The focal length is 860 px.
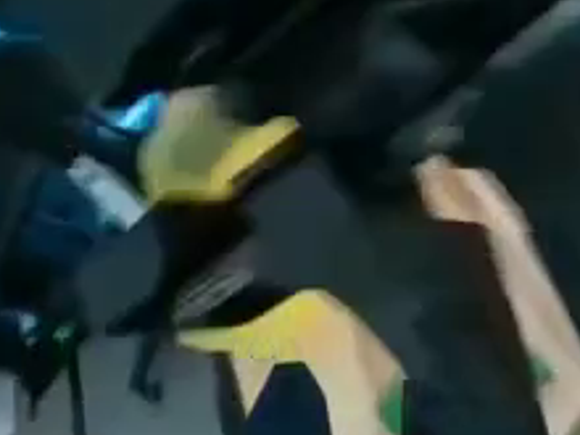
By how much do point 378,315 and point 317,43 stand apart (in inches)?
2.12

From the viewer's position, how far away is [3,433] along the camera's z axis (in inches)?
127.43

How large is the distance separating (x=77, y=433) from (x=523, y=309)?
265.4 cm

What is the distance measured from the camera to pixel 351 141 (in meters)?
0.174

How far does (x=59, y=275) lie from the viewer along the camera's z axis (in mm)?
2483

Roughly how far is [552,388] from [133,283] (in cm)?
28.1

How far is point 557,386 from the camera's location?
0.409m

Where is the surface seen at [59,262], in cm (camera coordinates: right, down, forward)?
(-65.3, 13.0, 247.0)

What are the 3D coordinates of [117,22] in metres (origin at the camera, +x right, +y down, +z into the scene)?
(-0.026, -0.029, 0.133)

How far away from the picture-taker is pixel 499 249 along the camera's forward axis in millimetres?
475

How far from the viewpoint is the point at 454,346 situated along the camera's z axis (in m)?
0.161

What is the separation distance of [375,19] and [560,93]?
38 mm

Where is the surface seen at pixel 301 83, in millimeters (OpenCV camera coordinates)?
(3, -26, 170)

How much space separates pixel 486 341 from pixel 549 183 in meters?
0.040

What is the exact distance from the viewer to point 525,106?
0.147 meters

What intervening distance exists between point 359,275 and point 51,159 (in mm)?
619

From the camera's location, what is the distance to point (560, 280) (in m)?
0.148

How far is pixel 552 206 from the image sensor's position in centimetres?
14.8
